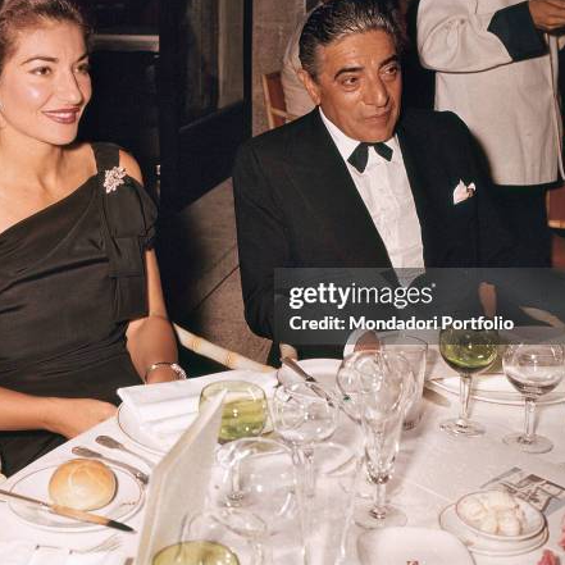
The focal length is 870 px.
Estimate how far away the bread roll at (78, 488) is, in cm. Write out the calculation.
Endpoints: (48, 485), (117, 485)
Real size ≈ 10.0 cm
Size in the image = 117 - 48 = 69 px
Distance from the camera = focal length × real size / size in the image = 870 × 10.0 / 69 = 126.1 cm
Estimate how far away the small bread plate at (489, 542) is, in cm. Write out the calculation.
Endpoints: (440, 526), (548, 528)
Real size ≈ 14.1 cm
Size in the image = √((548 - 440)² + (528 - 526)²) = 108 px
Distance from the camera = focal length × real size / size in the image = 870 × 14.1 / 108 = 113.6 cm
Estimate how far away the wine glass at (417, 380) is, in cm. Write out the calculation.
Endpoints: (387, 332), (414, 428)
Real size ≈ 16.7 cm
Size in the image = √((414 - 387)² + (428 - 332)²) = 100 px
Distance from the camera = focal length × real size / size in the image = 870 × 16.7 / 100 = 145.3 cm
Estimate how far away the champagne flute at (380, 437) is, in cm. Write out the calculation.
Endpoints: (381, 350), (392, 518)
Real size ≈ 23.5 cm
Size in the image = √((392 - 381)² + (518 - 350)²) = 168 px
Distance from the camera = focal length × real size / size in the image = 870 × 23.5 / 168 = 121.7 cm
